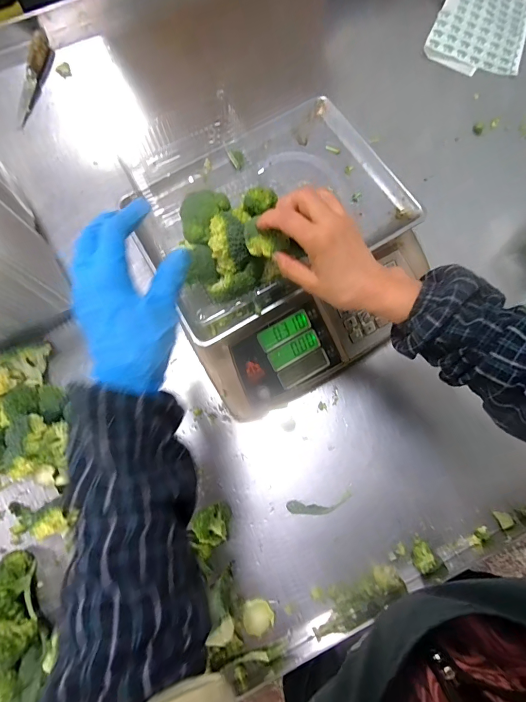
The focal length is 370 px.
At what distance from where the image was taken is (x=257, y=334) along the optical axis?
0.488m

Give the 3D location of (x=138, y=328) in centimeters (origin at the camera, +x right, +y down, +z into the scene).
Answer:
(-8.5, -1.5, 25.5)

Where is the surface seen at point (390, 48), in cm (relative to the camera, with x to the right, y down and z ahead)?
(26.0, -61.7, 75.5)

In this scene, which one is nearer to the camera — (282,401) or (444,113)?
(282,401)

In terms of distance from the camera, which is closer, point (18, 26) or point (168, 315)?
point (168, 315)

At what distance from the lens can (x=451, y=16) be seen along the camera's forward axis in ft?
2.204

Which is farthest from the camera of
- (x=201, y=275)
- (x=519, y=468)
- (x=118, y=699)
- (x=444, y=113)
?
(x=444, y=113)

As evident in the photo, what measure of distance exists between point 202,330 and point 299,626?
37.5 centimetres

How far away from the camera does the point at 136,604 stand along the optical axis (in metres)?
0.228

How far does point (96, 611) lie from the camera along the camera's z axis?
0.225 metres

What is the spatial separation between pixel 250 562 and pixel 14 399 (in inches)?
14.68

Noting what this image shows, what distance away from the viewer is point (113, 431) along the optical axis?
9.35 inches

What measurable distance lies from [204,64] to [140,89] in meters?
0.159

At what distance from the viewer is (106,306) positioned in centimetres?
25.7

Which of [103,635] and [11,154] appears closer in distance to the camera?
[103,635]

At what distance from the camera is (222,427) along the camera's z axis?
0.523 meters

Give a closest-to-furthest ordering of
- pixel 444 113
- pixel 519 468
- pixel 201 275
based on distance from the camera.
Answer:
pixel 201 275, pixel 519 468, pixel 444 113

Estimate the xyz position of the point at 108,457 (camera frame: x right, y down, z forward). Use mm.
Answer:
(-99, 68, 236)

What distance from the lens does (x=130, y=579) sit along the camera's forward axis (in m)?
0.233

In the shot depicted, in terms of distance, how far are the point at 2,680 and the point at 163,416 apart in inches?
16.24

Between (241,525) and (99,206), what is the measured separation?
0.567 metres

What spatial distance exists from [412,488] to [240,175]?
1.580 feet

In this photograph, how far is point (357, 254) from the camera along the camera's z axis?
33.5 centimetres
